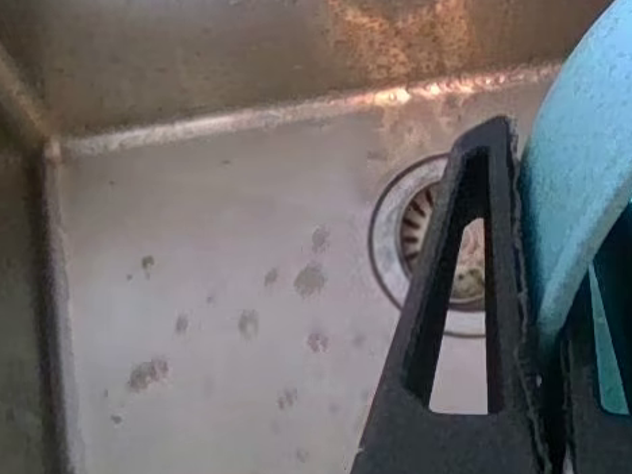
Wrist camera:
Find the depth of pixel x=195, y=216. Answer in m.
0.534m
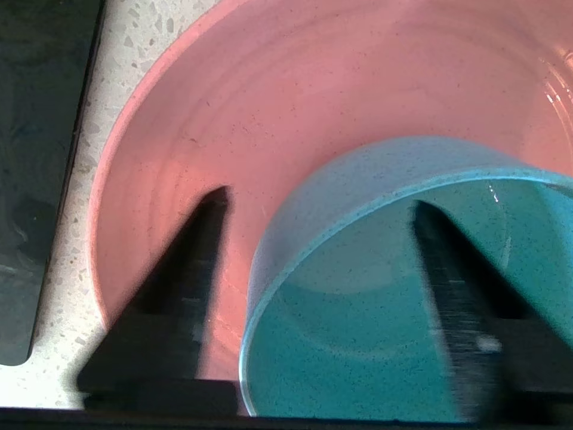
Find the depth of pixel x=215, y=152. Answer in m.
0.144m
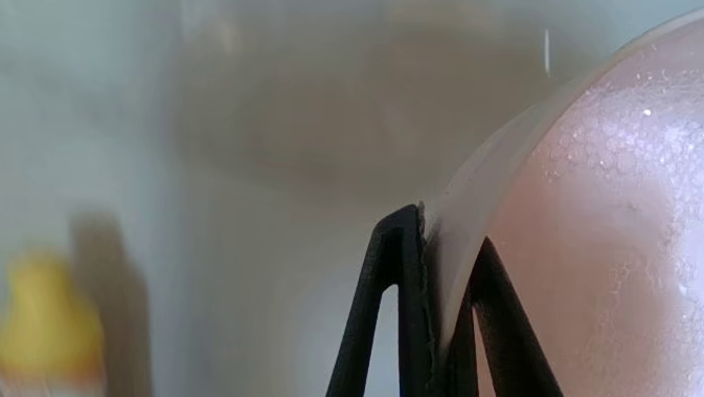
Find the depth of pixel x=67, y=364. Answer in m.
0.359m
